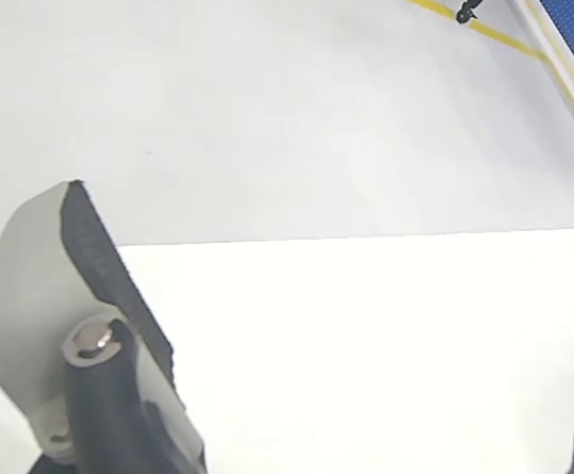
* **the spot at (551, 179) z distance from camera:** 7.5 ft
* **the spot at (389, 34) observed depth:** 6.6 ft
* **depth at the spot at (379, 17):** 6.7 ft
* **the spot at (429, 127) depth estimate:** 6.1 ft
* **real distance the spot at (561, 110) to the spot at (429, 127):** 4.9 ft
